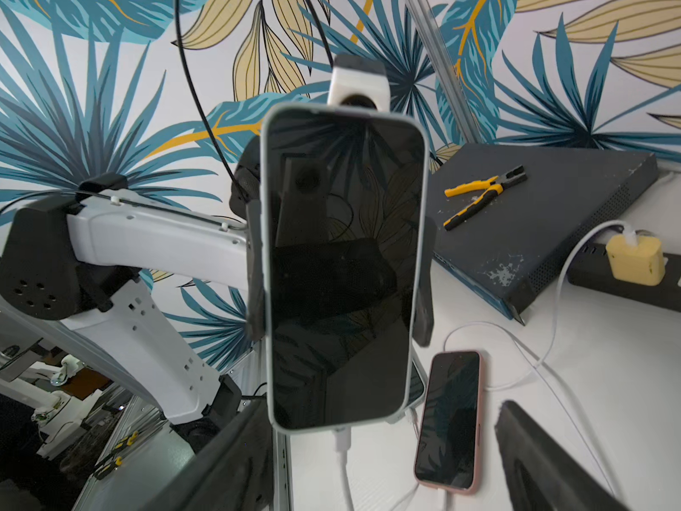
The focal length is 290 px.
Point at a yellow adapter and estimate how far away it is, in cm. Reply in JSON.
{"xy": [635, 261], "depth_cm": 30.0}
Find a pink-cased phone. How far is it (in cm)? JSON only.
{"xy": [470, 490], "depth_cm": 28.6}
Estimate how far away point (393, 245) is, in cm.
13.8
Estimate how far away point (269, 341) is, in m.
0.135
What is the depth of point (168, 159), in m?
0.587
